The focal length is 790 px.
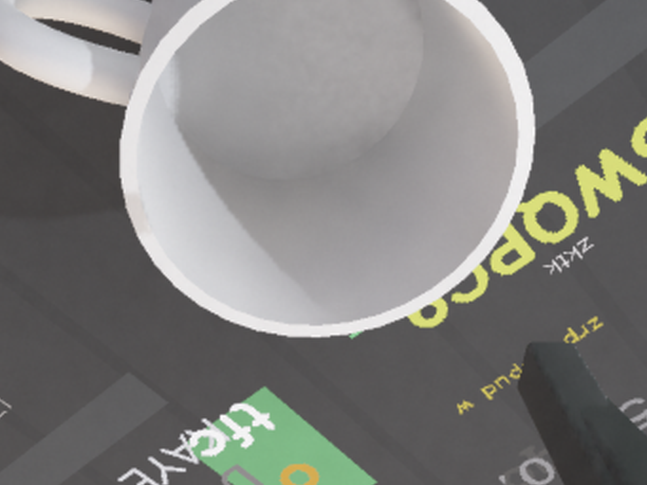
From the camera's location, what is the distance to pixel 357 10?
212mm

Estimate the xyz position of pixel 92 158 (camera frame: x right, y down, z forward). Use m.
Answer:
(-0.068, -0.025, 0.225)

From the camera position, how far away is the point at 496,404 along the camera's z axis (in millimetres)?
294

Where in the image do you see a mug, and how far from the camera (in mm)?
(293, 114), 223 mm

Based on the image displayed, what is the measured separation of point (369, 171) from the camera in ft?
0.729

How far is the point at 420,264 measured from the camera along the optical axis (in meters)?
0.177

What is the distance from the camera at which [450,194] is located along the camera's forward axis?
0.602ft

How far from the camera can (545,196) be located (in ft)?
0.829

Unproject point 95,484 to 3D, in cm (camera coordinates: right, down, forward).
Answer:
(-8.7, 9.3, 28.9)

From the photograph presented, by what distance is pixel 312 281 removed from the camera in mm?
185

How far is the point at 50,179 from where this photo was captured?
226 mm
